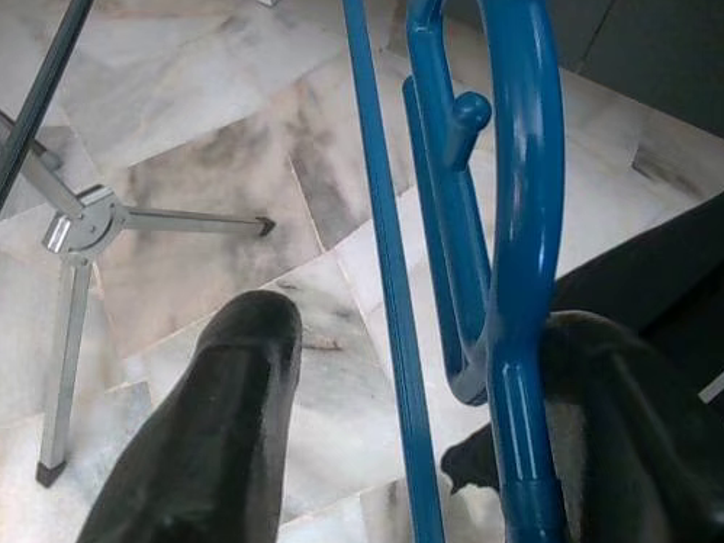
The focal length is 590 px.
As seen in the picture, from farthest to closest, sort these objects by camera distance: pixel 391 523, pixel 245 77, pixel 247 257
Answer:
pixel 245 77, pixel 247 257, pixel 391 523

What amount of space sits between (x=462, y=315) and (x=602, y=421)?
0.041 metres

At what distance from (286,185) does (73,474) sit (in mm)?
534

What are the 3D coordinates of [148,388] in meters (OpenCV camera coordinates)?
(-0.302, 0.166, 0.844)

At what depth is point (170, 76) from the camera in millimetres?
1103

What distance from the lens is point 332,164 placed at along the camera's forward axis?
1.027 metres

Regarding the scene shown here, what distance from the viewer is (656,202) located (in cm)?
101.0

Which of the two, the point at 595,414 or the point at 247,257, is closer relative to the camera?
the point at 595,414

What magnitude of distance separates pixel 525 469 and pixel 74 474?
85.3 cm

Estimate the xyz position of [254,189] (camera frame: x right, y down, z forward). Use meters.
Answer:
(-0.179, -0.139, 0.998)

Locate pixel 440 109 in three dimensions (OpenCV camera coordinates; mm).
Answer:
(17, -36, 130)

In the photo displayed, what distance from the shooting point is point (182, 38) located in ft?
3.771

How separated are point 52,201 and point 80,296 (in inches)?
5.52

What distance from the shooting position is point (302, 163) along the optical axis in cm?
102.6

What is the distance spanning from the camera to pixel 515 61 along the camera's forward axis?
0.077 m

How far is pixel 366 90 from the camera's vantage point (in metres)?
0.219

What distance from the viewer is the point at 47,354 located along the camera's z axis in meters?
0.860

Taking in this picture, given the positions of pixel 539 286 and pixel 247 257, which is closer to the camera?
pixel 539 286

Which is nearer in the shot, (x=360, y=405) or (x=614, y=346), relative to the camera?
(x=614, y=346)

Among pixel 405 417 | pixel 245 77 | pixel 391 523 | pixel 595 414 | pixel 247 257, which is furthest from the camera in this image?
pixel 245 77

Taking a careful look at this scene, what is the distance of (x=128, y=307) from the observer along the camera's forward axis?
898mm

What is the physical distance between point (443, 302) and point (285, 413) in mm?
58

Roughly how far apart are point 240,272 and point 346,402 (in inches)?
10.40
